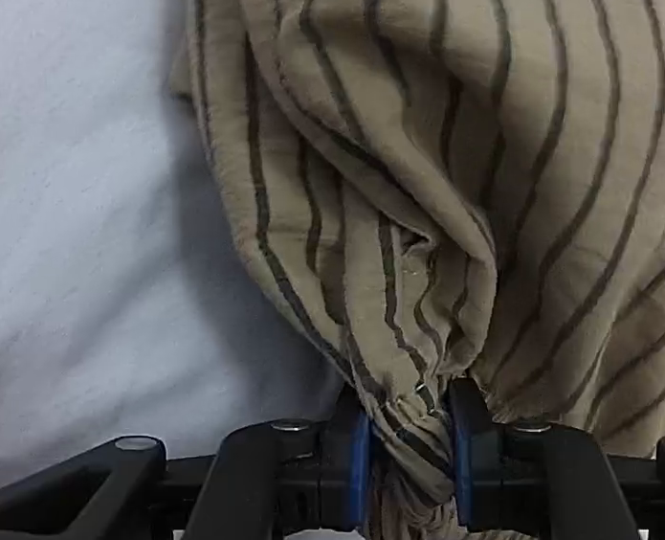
viewer distance to point [93, 208]: 0.156m.
closest between point [502, 161] and point [198, 225]: Point [502, 161].
point [242, 369] distance from lens: 0.177m.
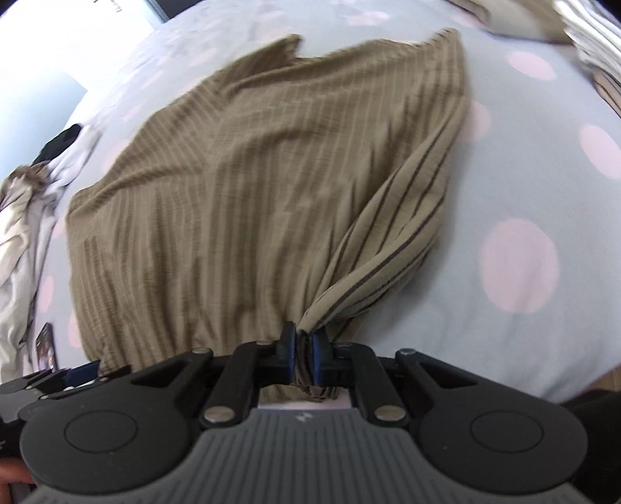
viewer distance to point [510, 174]: 0.194m.
closest between point [212, 283] and point [177, 108]: Point [212, 283].
point [125, 299] distance from lens: 0.252m.
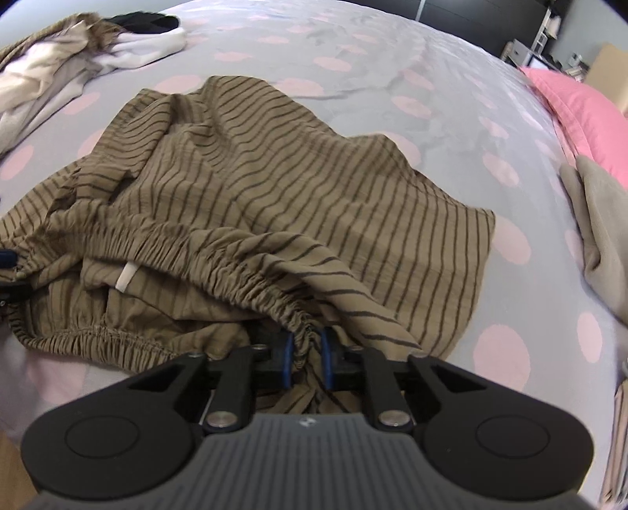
viewer distance to point [238, 360]: 0.088m.
closest between point [347, 308] and point [184, 123]: Point [347, 308].
point [152, 319] distance from lens: 0.153m.
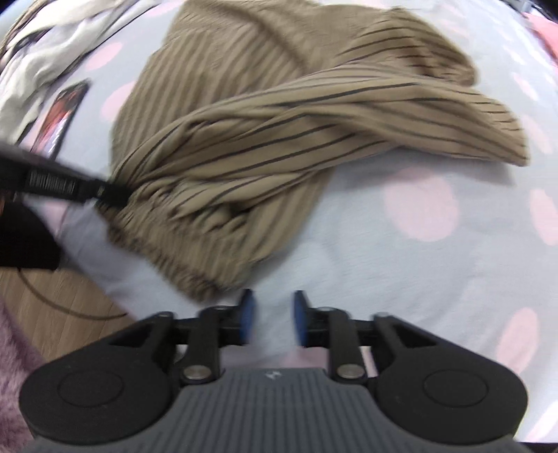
viewer distance to point [199, 322]: 0.085m.
closest between point [294, 253] and point [324, 66]: Point [294, 253].
point [75, 225] distance from lens: 0.212m.
